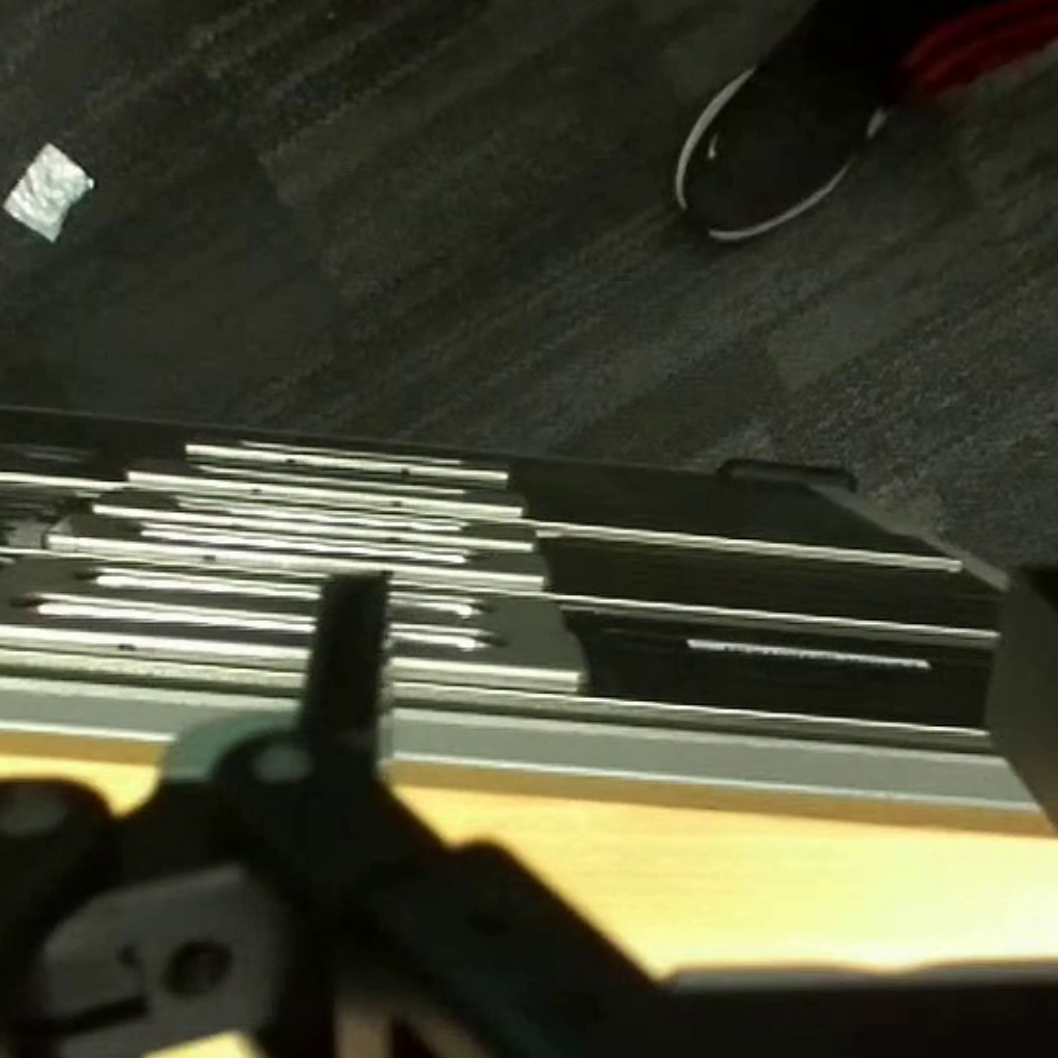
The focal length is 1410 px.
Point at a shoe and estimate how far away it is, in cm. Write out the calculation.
Position in the image: (789, 122)
Edge pixels: (690, 216), (860, 65)
Apparent size = √((860 - 690)² + (216 - 65)²) = 227 px
Actual size ≈ 17.1 cm
Depth = focal length × actual size / apparent size = 1410 × 17.1 / 227 = 106.2 cm
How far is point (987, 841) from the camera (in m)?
0.341
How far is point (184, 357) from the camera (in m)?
1.203
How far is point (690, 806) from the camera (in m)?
0.337
